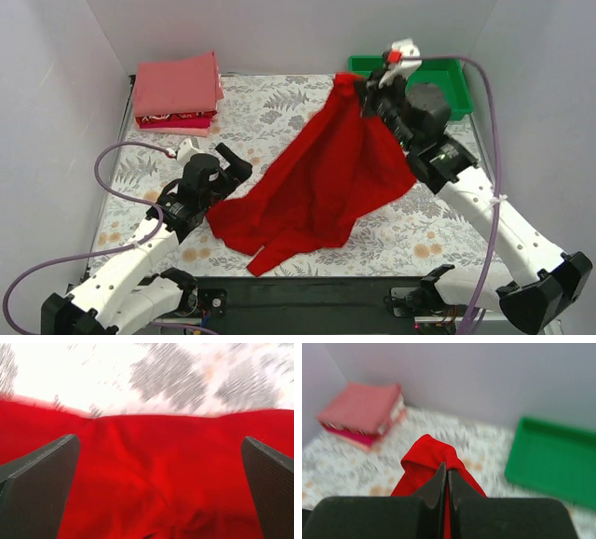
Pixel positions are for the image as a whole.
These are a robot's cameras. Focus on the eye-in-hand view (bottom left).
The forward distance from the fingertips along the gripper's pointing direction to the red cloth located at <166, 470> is 5.7 centimeters.
